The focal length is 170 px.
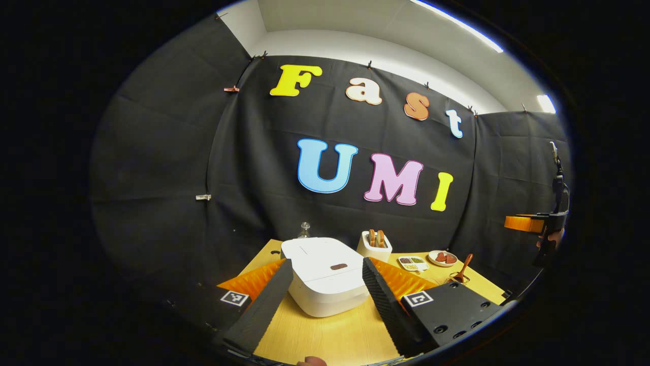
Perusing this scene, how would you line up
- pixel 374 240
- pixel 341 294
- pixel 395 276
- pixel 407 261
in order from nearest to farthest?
pixel 395 276 < pixel 341 294 < pixel 374 240 < pixel 407 261

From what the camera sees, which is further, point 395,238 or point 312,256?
point 395,238

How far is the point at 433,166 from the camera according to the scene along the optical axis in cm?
89.5

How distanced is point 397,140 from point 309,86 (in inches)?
25.60

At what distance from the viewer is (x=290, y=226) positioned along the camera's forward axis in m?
0.866

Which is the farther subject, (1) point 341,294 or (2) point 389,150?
(2) point 389,150

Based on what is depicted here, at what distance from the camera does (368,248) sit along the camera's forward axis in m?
0.587

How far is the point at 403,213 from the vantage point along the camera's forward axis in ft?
2.969

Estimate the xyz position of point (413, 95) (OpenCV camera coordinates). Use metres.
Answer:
(0.607, -0.705, 0.839)

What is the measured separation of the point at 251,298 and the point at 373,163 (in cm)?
88.7

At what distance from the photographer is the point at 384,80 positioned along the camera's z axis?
822 mm

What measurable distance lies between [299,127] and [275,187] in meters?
0.395

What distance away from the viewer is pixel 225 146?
78.9cm

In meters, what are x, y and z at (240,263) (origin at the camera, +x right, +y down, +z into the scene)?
(-0.565, 0.581, 0.860)

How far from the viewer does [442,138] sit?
884 millimetres

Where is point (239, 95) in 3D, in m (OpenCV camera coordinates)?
(-0.544, -0.648, 0.770)

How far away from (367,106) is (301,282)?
99.3 cm

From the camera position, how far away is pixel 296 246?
463mm

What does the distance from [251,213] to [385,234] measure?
0.812 m

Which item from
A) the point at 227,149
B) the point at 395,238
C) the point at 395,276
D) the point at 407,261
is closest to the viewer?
the point at 395,276

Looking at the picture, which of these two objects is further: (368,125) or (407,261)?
(368,125)

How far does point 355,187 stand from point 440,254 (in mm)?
739

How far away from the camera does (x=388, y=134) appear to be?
0.860 meters
